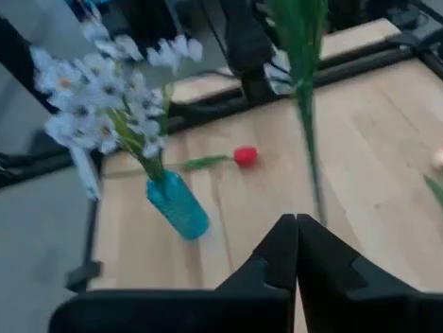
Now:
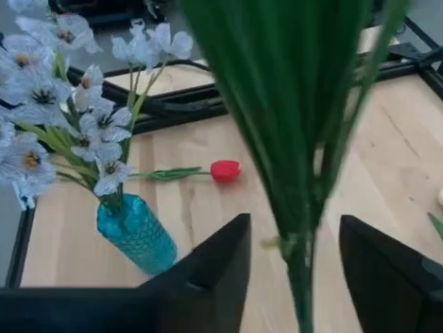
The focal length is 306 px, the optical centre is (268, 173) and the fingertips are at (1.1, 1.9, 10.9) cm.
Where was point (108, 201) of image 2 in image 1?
[152, 171]
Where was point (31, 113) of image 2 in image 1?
[103, 99]
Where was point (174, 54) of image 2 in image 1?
[191, 58]
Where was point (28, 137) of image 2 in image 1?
[102, 116]
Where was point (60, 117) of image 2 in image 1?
[119, 101]
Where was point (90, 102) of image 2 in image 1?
[138, 93]
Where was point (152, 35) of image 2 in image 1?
[173, 44]
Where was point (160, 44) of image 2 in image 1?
[180, 50]
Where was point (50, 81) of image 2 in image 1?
[112, 78]
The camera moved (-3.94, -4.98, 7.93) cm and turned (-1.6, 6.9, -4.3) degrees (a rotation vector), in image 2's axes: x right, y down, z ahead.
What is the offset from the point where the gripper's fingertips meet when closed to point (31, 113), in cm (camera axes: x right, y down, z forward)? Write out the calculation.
Same point in image 1: (103, 99)
Lens distortion: small
Without the rotation = (103, 99) rotated by (1.6, -6.9, 4.3) degrees = (57, 69)
Disparity in y = 69 - 113 = -44 px
Pixels from centre = 69 - 173 = -104 px
Depth = (focal length × move down - pixels from centre × move ahead) / disparity = (306 × (-4.98) - (-104) × 7.93) / (-44) = (-1523.88 - (-824.72)) / (-44) = -699.16 / (-44) = 15.9 cm
Right of the camera ≈ -12.5 cm
Down from the camera ≈ -3.1 cm
Offset = (right, down, depth) - fingertips = (-12.5, -3.1, 15.9) - (1.1, 1.9, 10.9) = (-13.6, -5.0, 5.0) cm
Between the fingers? no
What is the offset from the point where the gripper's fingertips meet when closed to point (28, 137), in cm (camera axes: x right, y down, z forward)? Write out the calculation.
Same point in image 1: (102, 116)
Lens distortion: small
Without the rotation = (102, 116) rotated by (1.6, -6.9, 4.3) degrees = (55, 88)
Disparity in y = 88 - 137 = -49 px
Pixels from centre = 88 - 173 = -85 px
Depth = (focal length × move down - pixels from centre × move ahead) / disparity = (306 × (-4.98) - (-85) × 7.93) / (-49) = (-1523.88 - (-674.05)) / (-49) = -849.83 / (-49) = 17.3 cm
Right of the camera = (x - centre x) × depth / focal length = (28 - 268) × 17.3 / 306 = -13.6 cm
Down from the camera = (y - centre y) × depth / focal length = (137 - 173) × 17.3 / 306 = -2.0 cm
Offset = (right, down, depth) - fingertips = (-13.6, -2.0, 17.3) - (1.1, 1.9, 10.9) = (-14.7, -3.9, 6.4) cm
Between the fingers? no
